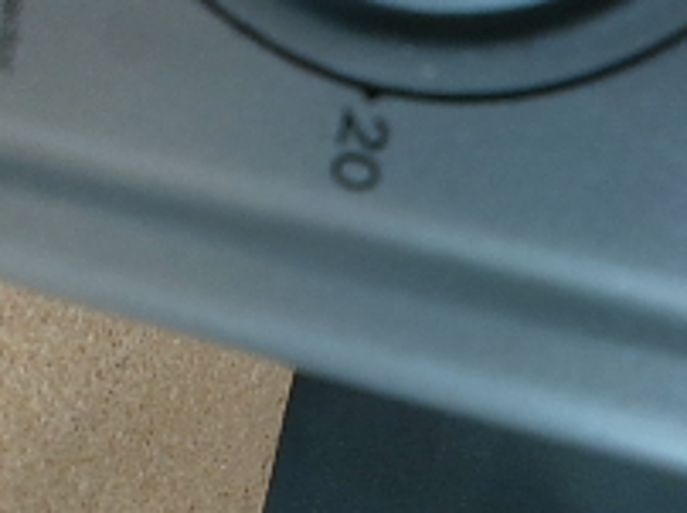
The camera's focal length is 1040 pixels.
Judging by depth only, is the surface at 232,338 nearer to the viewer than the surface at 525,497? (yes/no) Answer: yes
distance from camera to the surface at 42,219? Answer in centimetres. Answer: 6.2
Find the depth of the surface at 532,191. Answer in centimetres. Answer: 5.5
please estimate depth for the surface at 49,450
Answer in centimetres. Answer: 27.1
